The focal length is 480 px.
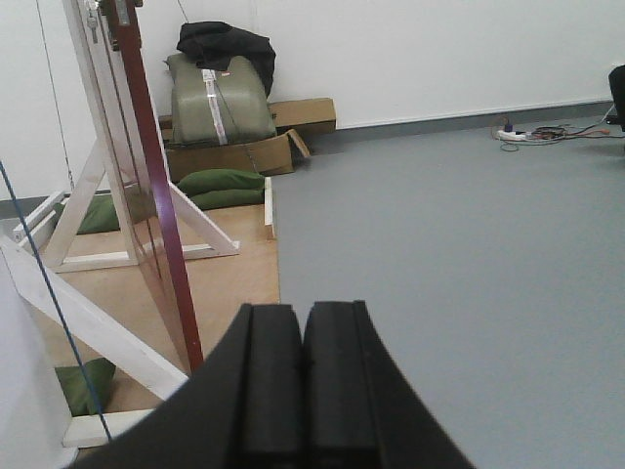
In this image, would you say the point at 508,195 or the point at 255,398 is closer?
the point at 255,398

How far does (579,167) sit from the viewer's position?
9.001ft

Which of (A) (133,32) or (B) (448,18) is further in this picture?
(B) (448,18)

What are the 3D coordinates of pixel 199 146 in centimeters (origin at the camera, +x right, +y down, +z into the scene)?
(-62.4, -41.3, 294.8)

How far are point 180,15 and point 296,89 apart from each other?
89.9cm

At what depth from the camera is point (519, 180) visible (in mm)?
2645

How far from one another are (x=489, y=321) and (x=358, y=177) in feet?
4.84

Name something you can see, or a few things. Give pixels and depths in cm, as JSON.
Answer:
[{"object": "olive bag", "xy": [220, 98], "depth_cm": 290.5}, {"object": "power strip", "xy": [509, 135], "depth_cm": 333.4}, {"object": "brown door", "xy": [165, 214], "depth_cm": 113.0}]

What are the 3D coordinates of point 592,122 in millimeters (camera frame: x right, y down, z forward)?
(2126, -668, 3564)

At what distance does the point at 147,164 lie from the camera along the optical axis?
3.548ft

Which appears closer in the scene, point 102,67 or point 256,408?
point 256,408

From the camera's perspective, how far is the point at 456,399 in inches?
50.84

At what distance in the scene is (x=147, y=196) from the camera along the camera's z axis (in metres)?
1.18

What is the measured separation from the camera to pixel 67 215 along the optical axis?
6.653ft

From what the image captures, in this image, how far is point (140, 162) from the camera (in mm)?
1142

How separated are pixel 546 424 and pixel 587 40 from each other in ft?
10.46

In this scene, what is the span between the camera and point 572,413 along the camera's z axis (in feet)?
3.99

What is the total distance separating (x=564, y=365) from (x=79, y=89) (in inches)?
91.14
